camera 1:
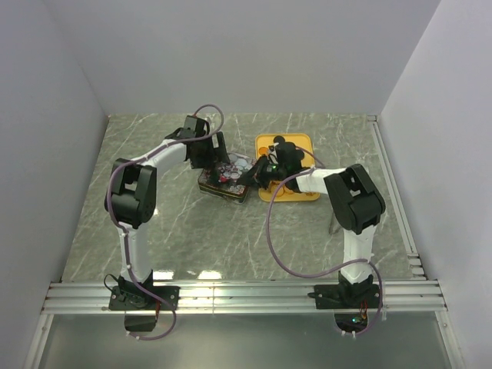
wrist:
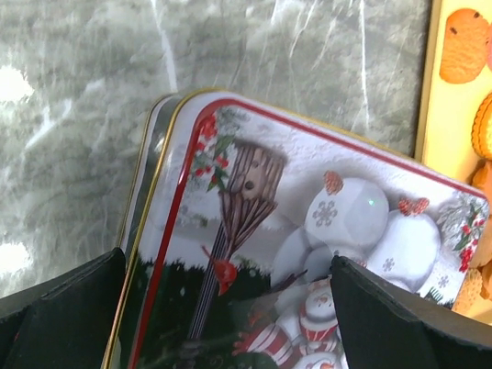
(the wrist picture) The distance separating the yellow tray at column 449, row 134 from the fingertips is 0.185 m.
